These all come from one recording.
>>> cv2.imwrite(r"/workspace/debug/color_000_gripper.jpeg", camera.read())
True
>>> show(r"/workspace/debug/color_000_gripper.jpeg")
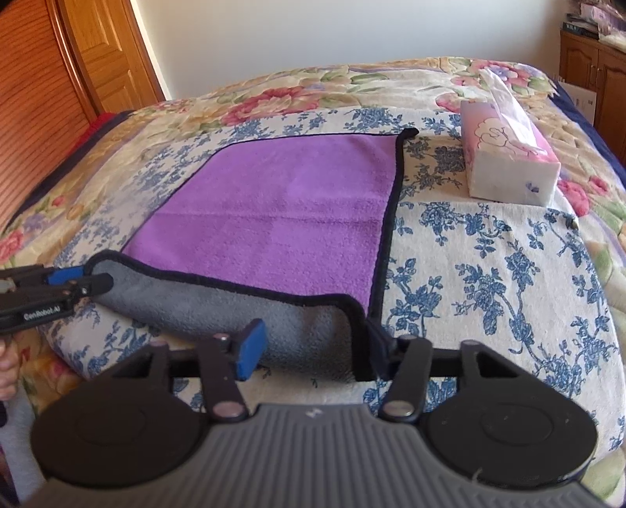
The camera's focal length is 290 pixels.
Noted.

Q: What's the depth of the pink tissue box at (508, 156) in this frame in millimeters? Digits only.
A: 196
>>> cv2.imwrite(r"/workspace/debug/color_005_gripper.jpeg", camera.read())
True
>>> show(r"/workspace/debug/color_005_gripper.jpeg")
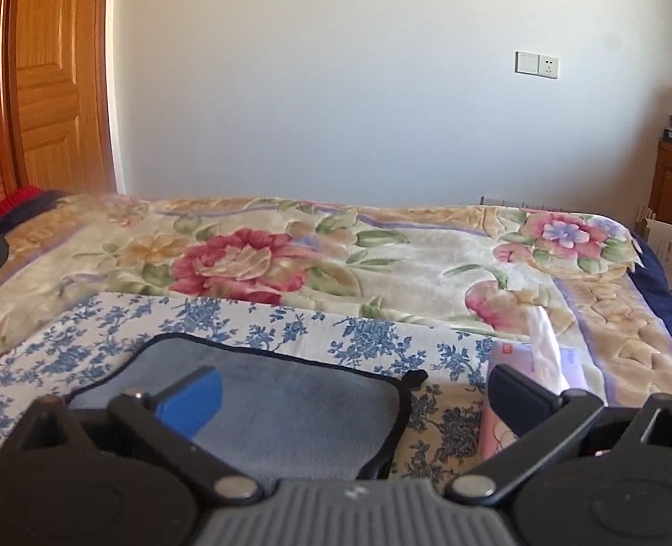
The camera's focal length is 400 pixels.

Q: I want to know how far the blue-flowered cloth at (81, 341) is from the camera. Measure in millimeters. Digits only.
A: 437
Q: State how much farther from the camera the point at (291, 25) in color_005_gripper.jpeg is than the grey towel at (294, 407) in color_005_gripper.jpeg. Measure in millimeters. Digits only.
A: 1023
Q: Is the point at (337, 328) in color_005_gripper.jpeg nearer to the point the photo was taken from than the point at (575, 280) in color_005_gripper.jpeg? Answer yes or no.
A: yes
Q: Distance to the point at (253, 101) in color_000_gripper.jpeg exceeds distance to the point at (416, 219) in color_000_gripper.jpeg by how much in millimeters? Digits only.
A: 432
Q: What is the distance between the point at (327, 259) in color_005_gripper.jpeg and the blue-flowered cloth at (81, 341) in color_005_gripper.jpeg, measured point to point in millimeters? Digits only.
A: 415
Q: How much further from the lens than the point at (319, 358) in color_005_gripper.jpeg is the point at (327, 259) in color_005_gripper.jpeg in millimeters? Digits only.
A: 264
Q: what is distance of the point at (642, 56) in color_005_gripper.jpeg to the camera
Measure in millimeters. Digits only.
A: 1057
